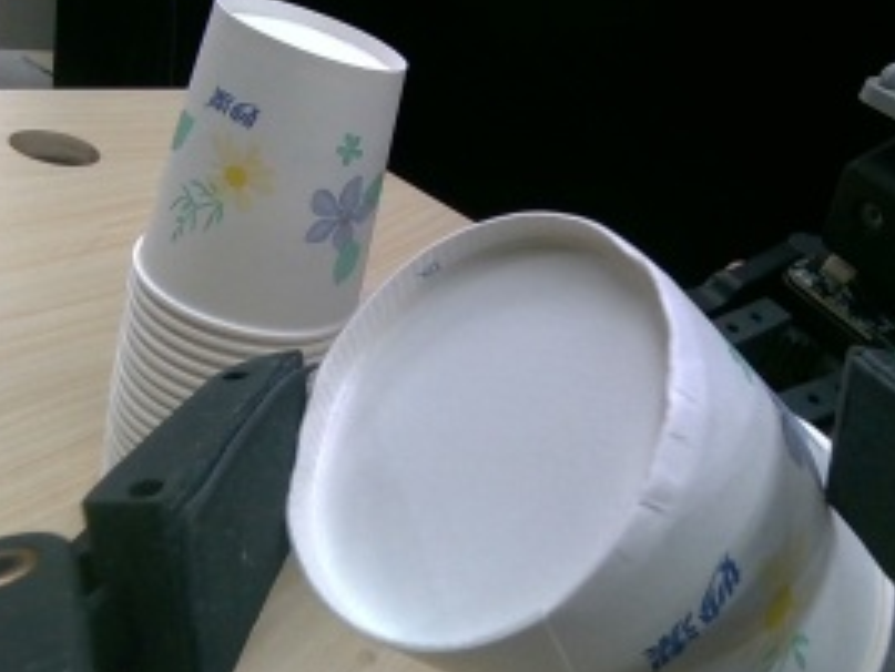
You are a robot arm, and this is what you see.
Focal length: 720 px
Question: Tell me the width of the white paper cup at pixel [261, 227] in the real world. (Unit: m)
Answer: 0.056

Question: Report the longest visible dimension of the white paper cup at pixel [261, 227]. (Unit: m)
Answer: 0.099

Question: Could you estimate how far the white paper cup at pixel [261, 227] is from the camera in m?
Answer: 0.197

